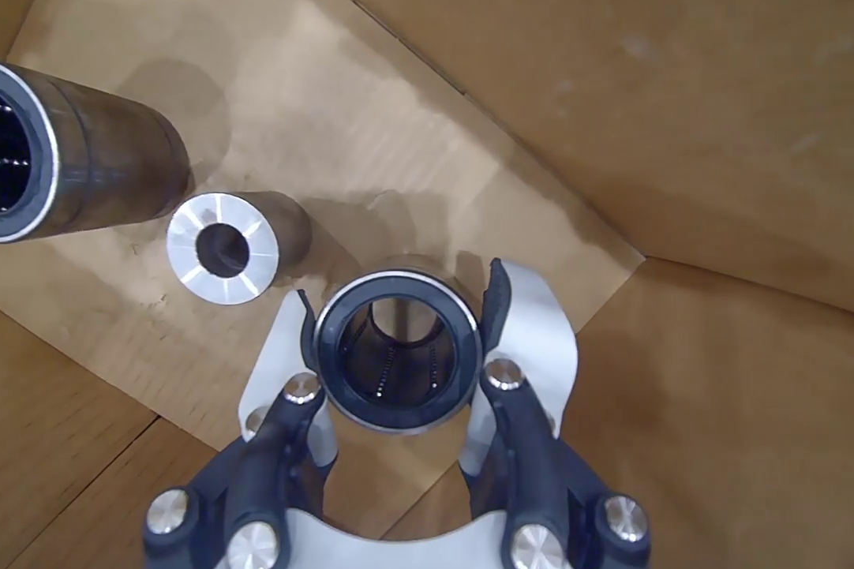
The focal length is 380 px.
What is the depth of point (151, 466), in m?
0.17
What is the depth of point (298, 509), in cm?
7.3
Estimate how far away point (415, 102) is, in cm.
15.7
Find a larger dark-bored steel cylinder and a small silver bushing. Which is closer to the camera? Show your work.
Larger dark-bored steel cylinder: pixel (38, 151), depth ≈ 9.6 cm
Small silver bushing: pixel (222, 260), depth ≈ 13.3 cm
Compare the depths: 9.6 < 13.3
Closer: larger dark-bored steel cylinder
